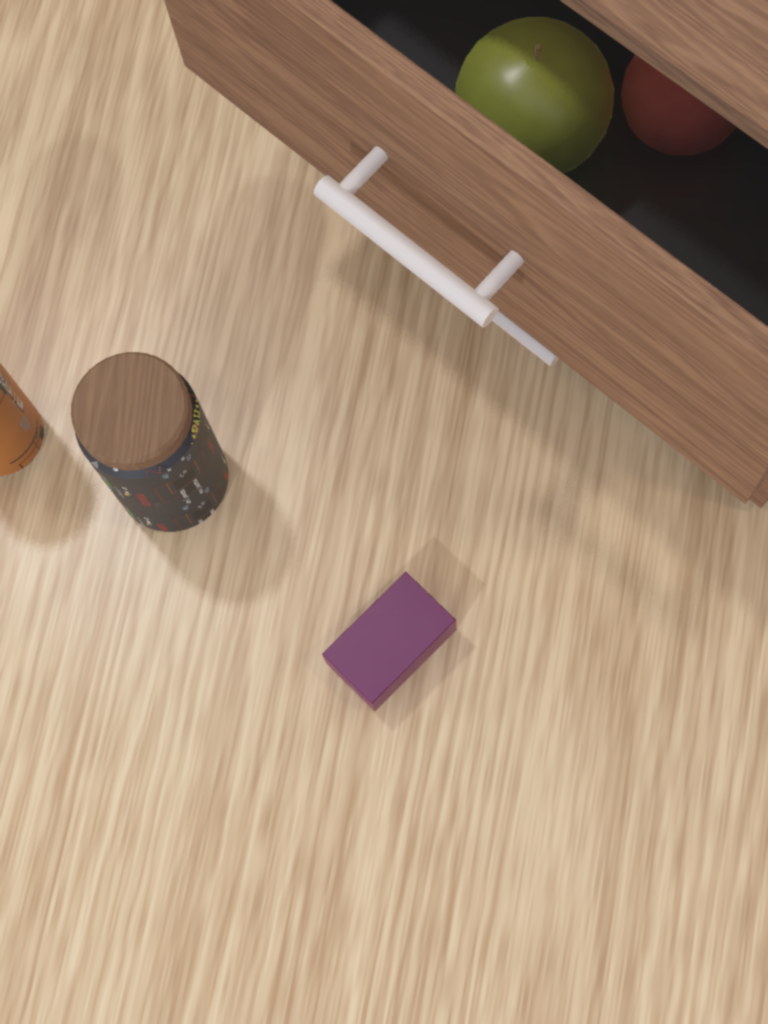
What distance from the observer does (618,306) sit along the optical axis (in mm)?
653

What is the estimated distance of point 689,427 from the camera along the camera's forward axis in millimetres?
703

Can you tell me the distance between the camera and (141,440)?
0.80 metres

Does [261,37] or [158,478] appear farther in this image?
[158,478]

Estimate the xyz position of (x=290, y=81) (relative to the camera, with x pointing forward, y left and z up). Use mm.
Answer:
(720, 44, 201)

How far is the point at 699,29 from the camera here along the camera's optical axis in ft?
2.04

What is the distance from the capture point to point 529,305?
72.7cm

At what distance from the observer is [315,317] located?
955 mm

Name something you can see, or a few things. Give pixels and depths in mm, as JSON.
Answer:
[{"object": "jar", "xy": [150, 441], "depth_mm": 799}]

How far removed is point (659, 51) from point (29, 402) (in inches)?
17.82

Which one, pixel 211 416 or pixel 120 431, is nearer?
pixel 120 431

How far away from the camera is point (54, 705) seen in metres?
0.90

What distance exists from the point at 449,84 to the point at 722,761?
40.0 centimetres

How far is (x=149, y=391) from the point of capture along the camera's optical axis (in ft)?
2.65

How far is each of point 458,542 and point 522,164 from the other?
0.33 m

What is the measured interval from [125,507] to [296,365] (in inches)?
5.52

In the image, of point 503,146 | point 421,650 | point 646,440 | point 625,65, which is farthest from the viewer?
point 646,440

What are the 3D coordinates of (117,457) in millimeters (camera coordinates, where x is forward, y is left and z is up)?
(797, 138, 28)
